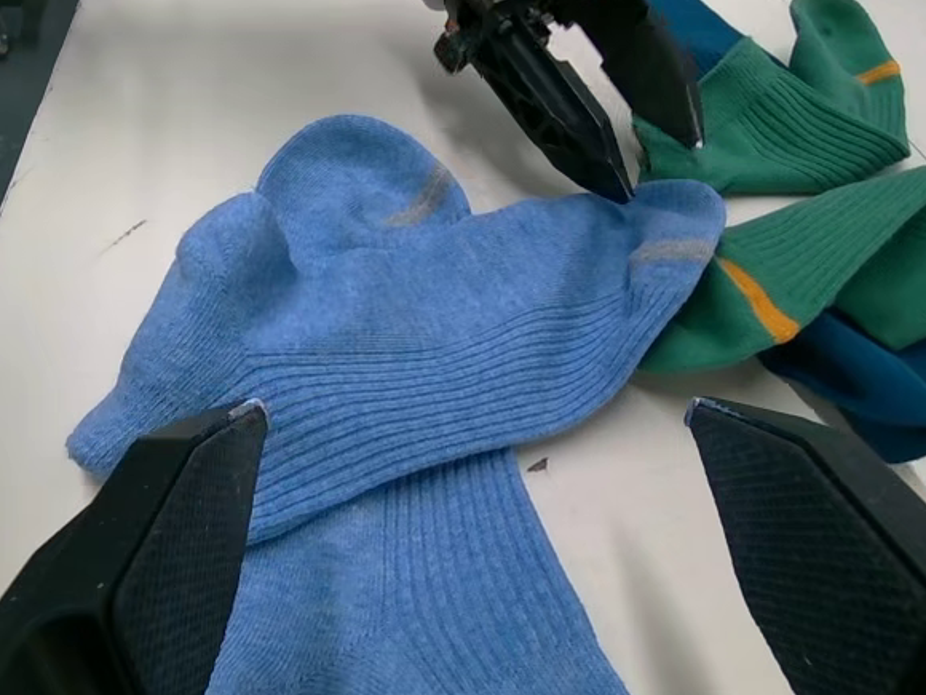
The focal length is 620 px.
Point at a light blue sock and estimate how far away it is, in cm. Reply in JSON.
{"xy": [407, 333], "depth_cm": 18.6}
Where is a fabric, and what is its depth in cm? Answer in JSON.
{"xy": [883, 389], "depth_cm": 17.1}
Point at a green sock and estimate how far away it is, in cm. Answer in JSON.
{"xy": [858, 246], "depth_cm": 18.3}
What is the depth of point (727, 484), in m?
0.093
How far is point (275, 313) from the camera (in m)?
0.177
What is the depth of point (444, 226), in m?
0.214
